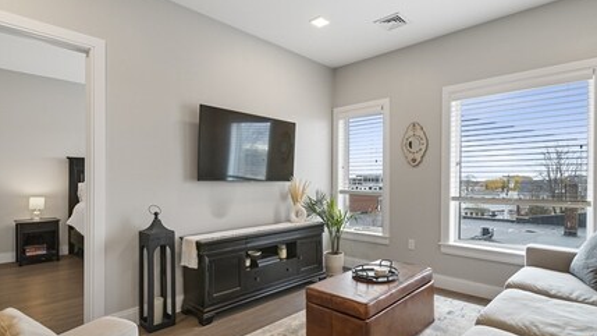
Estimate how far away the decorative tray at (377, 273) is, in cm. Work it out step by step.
Edges: (352, 276), (398, 268)
Real size ≈ 34.2 cm
Apparent size = √((398 - 352)² + (276 - 268)²) = 47 px
Focal length ≈ 340 px
Distance from the camera = focal length × real size / apparent size = 340 × 34.2 / 47 = 247.4 cm
